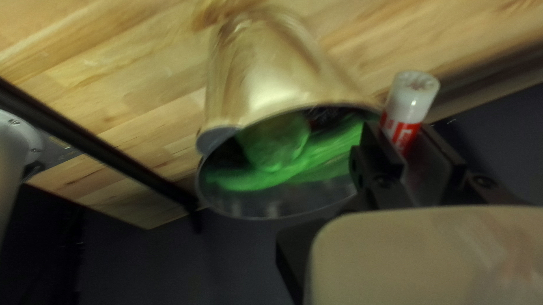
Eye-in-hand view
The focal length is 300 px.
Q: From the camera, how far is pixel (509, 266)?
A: around 6.4 centimetres
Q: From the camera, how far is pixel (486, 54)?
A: around 44.3 centimetres
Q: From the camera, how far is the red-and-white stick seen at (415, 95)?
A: around 12.1 centimetres
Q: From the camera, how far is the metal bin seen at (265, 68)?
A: around 22.2 centimetres
